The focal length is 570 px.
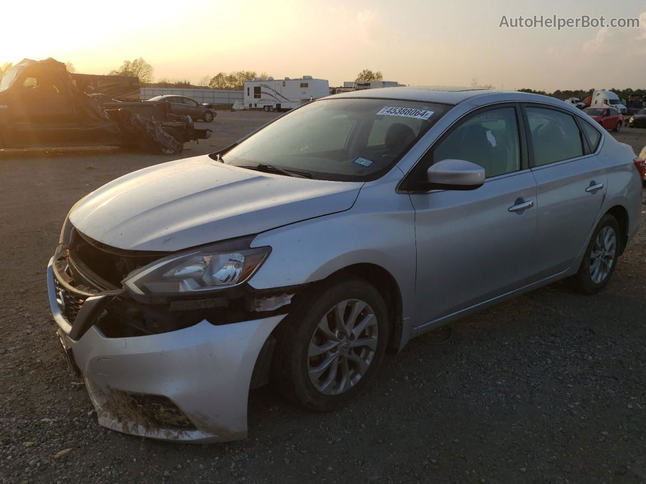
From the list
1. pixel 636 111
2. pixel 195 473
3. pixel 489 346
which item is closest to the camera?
pixel 195 473

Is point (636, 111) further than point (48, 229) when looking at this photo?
Yes

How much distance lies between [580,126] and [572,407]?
237 centimetres

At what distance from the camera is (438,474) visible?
8.32 ft

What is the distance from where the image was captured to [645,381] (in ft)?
11.3

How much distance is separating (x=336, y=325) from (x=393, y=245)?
515mm

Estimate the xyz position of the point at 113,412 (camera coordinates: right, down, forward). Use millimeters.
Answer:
(-967, 786, 2635)

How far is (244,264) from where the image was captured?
248 centimetres

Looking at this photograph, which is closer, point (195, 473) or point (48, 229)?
point (195, 473)

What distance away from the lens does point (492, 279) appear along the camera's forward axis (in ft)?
11.8

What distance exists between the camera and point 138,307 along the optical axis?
2463mm

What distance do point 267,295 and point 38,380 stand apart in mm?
1608

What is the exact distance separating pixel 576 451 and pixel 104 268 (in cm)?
244

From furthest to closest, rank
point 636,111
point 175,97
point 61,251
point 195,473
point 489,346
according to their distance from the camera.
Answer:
point 636,111, point 175,97, point 489,346, point 61,251, point 195,473

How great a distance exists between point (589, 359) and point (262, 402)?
2.17 m

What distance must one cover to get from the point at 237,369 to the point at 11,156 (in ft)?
43.9

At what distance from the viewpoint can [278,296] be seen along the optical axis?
8.36 ft

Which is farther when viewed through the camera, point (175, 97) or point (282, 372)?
point (175, 97)

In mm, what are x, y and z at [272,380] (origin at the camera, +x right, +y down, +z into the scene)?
(-244, 669, 2750)

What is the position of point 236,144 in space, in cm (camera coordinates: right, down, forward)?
(-64, -73, 423)

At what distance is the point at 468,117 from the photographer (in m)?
3.51

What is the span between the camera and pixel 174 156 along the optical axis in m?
14.6

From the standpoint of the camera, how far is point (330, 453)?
2659 mm
